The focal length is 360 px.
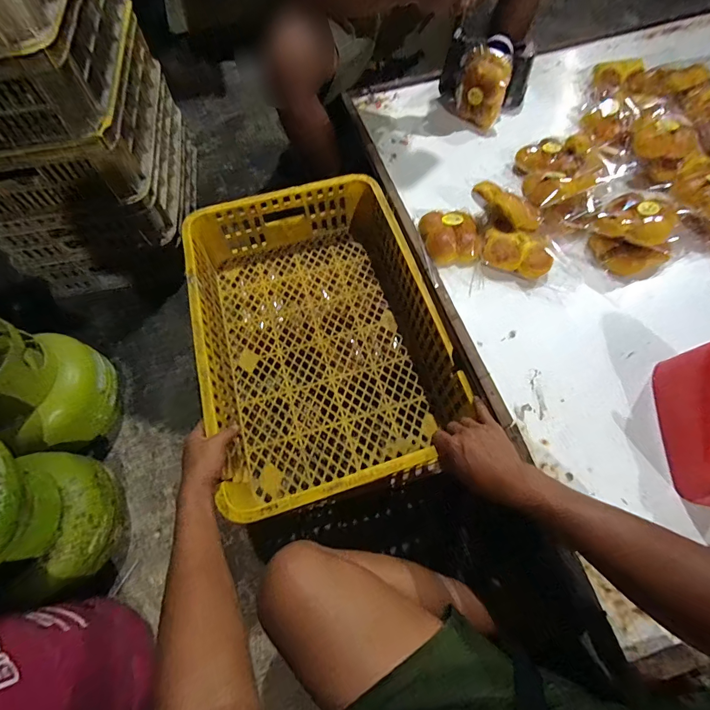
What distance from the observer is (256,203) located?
0.772 m

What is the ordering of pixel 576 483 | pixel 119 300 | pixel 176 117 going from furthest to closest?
pixel 176 117 → pixel 119 300 → pixel 576 483

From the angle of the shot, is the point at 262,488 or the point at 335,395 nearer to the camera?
the point at 262,488

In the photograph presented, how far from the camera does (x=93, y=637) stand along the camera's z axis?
0.558 metres

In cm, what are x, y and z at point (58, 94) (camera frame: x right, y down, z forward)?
(-50.6, -44.5, 61.8)

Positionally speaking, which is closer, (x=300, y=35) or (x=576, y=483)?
(x=576, y=483)

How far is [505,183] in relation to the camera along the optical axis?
752mm

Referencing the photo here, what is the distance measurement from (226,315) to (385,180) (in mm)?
451

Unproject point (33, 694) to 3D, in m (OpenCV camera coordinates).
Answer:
(-0.395, 0.418, 0.446)

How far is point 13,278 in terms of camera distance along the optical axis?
1020 mm

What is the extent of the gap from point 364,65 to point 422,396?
885 millimetres

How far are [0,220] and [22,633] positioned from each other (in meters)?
0.807

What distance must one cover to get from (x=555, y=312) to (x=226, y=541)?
0.754 m

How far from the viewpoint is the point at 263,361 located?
747 millimetres

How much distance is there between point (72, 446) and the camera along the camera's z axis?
0.784 metres

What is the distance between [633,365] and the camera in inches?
22.61

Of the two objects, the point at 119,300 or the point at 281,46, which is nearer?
the point at 281,46

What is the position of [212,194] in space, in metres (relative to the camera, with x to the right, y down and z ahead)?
(-0.463, -0.522, 1.181)

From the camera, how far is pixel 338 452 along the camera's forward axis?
66.1 centimetres

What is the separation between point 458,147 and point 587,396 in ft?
2.017

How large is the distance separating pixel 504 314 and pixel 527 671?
493 mm

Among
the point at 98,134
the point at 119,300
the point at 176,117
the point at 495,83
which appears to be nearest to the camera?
the point at 98,134

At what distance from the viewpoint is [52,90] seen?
0.612 meters
